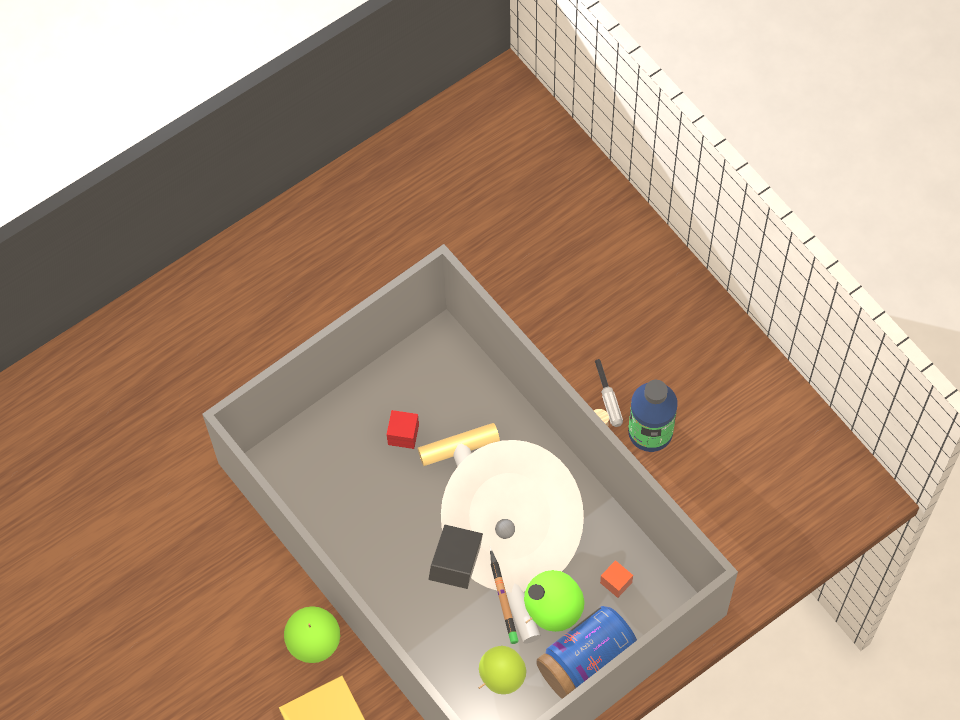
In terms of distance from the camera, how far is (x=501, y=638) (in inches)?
112.93

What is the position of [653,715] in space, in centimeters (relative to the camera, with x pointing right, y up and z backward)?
(27.6, -56.5, -345.3)

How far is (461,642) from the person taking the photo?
112.88 inches

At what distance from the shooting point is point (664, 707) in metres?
3.46

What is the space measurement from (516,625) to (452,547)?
161 millimetres

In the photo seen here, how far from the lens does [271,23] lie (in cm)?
402.6

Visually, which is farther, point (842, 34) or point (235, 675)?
point (842, 34)

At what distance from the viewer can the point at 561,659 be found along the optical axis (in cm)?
277.7

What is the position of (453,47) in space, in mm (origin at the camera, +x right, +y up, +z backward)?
(-38, 454, -3154)

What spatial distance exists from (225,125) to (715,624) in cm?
93.5

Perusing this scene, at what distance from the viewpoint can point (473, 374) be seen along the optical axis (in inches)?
119.40

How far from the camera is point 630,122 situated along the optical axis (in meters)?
3.03

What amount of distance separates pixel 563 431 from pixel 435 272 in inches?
10.94

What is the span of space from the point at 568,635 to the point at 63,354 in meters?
0.83

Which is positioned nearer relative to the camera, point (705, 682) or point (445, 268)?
point (445, 268)

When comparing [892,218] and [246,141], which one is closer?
[246,141]

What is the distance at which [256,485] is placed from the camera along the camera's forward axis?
281.4cm
